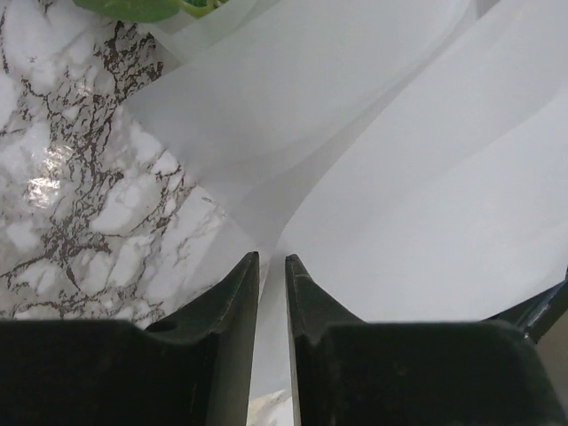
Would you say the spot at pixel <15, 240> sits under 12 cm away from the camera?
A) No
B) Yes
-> A) No
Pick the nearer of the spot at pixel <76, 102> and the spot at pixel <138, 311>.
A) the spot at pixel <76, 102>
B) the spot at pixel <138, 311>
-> A) the spot at pixel <76, 102>
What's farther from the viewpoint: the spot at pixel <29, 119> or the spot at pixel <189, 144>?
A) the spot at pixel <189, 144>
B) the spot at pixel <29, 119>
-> A) the spot at pixel <189, 144>
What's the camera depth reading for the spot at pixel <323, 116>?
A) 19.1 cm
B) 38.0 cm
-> A) 19.1 cm
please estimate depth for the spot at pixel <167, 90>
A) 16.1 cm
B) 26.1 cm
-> A) 16.1 cm
